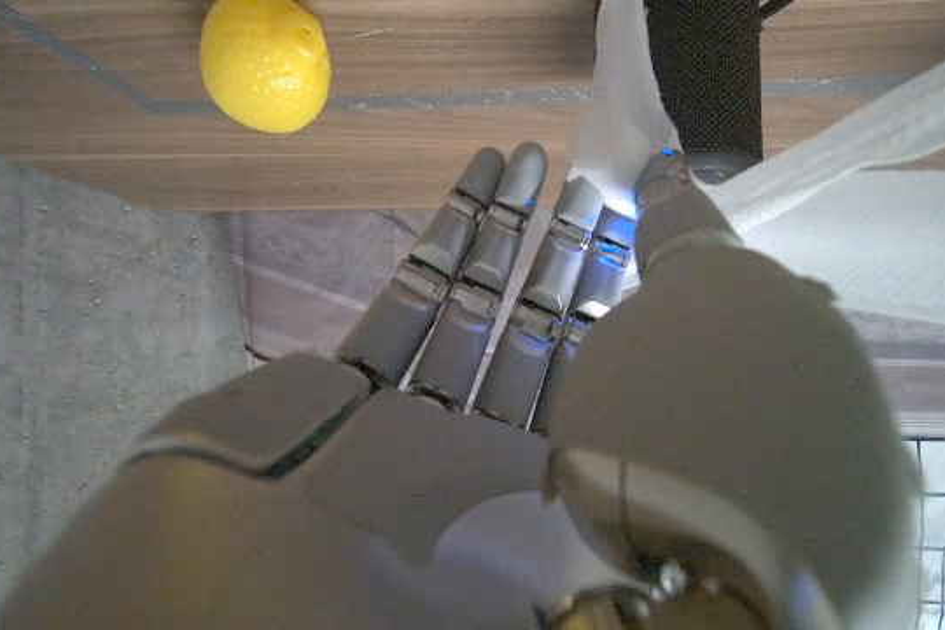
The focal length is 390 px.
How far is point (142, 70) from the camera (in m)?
0.254
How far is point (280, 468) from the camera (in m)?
0.055
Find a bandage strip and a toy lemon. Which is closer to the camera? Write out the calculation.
Bandage strip: at (623, 88), depth ≈ 11.9 cm
Toy lemon: at (265, 62), depth ≈ 18.6 cm
Comparison: 11.9 < 18.6
Closer: bandage strip
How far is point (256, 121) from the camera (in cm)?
21.0
